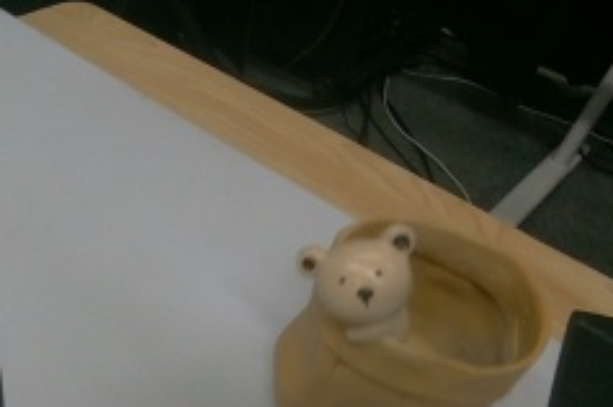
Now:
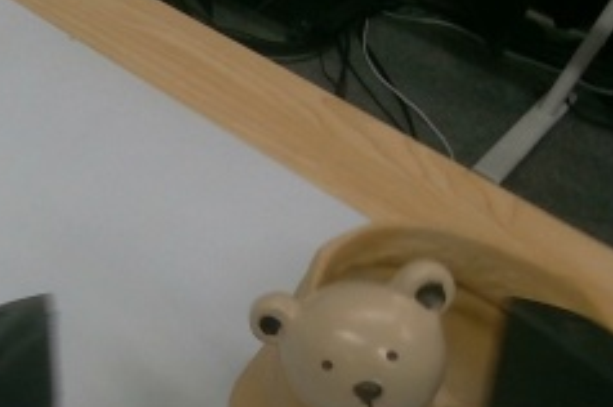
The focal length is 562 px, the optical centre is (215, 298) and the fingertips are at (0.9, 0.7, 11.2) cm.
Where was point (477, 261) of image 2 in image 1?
[446, 244]
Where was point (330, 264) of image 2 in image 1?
[348, 237]
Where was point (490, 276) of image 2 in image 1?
[456, 255]
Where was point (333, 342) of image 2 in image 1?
[346, 268]
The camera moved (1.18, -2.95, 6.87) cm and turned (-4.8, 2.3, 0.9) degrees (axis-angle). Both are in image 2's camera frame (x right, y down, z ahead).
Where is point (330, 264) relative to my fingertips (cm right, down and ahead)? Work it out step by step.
Same point in image 1: (348, 237)
Lens distortion: small
With the camera's turn undone = (348, 237) rotated by (4.8, -2.3, -0.9) degrees = (325, 188)
Parallax in y = 188 − 264 = -76 px
Pixels from centre = 188 − 298 = -110 px
Depth = (focal length × move down − pixels from centre × move ahead) ÷ parallax = (562 × (-2.95) − (-110) × 6.87) ÷ (-76) = (-1657.9 − (-755.7)) ÷ (-76) = -902.2 ÷ (-76) = 11.9 cm
Right of the camera = (x − centre x) × depth ÷ focal length = (330 − 215) × 11.9 ÷ 562 = 2.4 cm
Down from the camera = (y − centre y) × depth ÷ focal length = (264 − 298) × 11.9 ÷ 562 = -0.7 cm
Offset = (right, down, depth) − fingertips = (2.4, -0.7, 11.9) − (0.9, 0.7, 11.2) = (1.5, -1.4, 0.7) cm
Between the fingers? maybe
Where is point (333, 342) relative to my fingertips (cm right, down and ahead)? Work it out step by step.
Same point in image 1: (346, 268)
Lens distortion: small
With the camera's turn undone = (346, 268) rotated by (4.8, -2.3, -0.9) degrees = (323, 219)
Parallax in y = 219 − 342 = -123 px
Pixels from centre = 219 − 298 = -79 px
Depth = (focal length × move down − pixels from centre × move ahead) ÷ parallax = (562 × (-2.95) − (-79) × 6.87) ÷ (-123) = (-1657.9 − (-542.73)) ÷ (-123) = -1115.17 ÷ (-123) = 9.1 cm
Right of the camera = (x − centre x) × depth ÷ focal length = (333 − 215) × 9.1 ÷ 562 = 1.9 cm
Down from the camera = (y − centre y) × depth ÷ focal length = (342 − 298) × 9.1 ÷ 562 = 0.7 cm
Offset = (right, down, depth) − fingertips = (1.9, 0.7, 9.1) − (0.9, 0.7, 11.2) = (1.0, 0.0, -2.1) cm
Between the fingers? yes
